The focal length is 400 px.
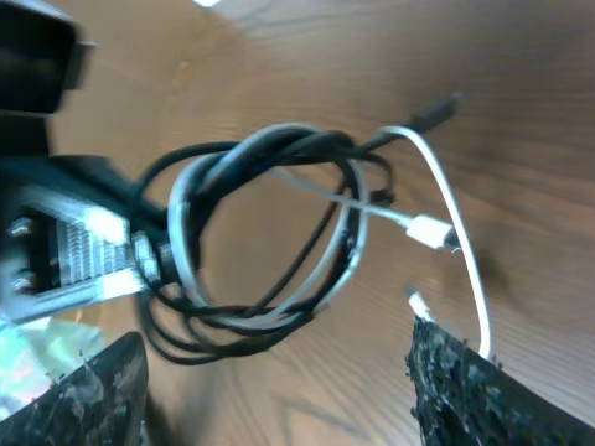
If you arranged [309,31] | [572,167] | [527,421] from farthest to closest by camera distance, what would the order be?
[309,31], [572,167], [527,421]

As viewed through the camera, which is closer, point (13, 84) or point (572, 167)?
point (13, 84)

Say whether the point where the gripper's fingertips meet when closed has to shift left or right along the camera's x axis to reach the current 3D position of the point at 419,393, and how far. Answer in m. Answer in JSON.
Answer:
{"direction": "right", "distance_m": 0.035}

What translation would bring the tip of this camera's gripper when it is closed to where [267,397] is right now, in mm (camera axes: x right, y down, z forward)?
(-24, 141, 309)

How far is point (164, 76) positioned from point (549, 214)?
2.859 feet

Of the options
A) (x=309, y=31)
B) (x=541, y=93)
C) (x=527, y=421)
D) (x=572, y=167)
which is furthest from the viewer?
(x=309, y=31)

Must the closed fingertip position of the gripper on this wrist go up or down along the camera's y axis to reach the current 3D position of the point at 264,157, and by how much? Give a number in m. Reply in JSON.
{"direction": "up", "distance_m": 0.060}

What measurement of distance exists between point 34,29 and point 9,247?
8.4cm

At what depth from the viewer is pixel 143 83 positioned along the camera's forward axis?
0.89 metres

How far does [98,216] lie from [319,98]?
0.37 m

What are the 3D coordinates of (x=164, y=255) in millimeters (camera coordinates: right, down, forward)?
(-46, 11, 137)

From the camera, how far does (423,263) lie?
1.011 feet

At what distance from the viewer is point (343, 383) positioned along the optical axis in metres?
0.34

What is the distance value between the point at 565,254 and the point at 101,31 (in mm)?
923

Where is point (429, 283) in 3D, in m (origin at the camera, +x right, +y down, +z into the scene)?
(0.096, 0.044, 0.301)

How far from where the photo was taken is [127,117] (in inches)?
34.82

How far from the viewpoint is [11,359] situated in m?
0.88

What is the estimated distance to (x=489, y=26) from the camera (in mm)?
318

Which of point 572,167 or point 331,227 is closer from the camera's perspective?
point 572,167

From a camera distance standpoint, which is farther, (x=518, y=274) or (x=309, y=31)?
(x=309, y=31)

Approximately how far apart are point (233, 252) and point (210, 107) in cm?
33.7

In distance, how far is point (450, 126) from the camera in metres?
0.32

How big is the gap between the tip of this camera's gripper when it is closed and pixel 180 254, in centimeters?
5.9

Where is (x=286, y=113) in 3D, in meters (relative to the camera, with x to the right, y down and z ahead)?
(-0.014, -0.141, 0.516)

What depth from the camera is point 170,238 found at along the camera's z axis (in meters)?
0.14

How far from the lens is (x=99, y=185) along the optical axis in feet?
0.52

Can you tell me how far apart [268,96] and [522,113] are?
36.3cm
